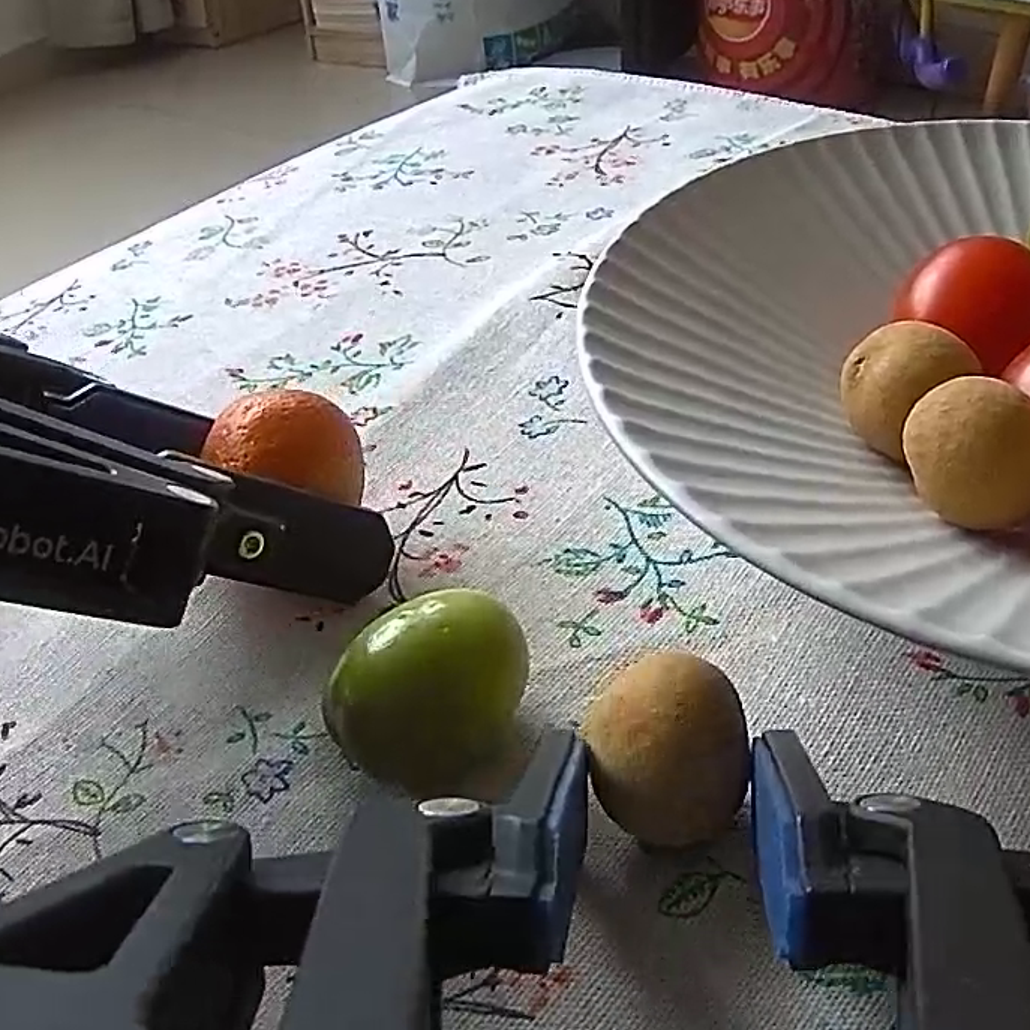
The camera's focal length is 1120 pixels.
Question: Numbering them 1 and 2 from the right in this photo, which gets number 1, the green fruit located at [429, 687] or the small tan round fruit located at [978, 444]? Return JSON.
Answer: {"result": "the small tan round fruit"}

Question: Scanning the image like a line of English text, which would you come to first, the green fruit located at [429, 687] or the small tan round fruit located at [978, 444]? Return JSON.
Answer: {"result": "the green fruit"}

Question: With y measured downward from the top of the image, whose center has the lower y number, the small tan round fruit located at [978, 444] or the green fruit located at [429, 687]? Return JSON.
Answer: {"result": "the small tan round fruit"}

